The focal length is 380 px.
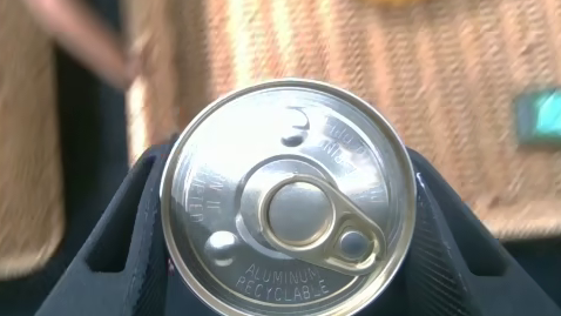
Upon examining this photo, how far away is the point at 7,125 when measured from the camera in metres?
0.180

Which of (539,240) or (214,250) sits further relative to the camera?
(539,240)

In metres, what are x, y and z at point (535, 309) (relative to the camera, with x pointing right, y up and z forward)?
(0.050, -0.030, 0.078)

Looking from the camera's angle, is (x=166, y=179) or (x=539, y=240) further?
(x=539, y=240)

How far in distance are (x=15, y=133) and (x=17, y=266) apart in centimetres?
8.2

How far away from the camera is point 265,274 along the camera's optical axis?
101 mm

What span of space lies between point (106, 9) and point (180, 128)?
0.318ft

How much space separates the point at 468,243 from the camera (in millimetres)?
96

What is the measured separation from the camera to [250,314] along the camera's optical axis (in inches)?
3.92

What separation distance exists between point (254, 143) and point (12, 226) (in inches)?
5.92

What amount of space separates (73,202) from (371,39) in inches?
8.54

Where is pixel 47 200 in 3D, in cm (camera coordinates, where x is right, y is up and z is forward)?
(-13.8, -2.5, 21.4)

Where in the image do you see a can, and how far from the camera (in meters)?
[288, 206], 0.101 meters

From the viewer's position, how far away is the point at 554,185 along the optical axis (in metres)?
0.244

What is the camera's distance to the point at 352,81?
0.807ft

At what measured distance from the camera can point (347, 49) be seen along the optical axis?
0.249 m

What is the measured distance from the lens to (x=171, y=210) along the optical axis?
4.05 inches

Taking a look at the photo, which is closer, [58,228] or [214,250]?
[214,250]
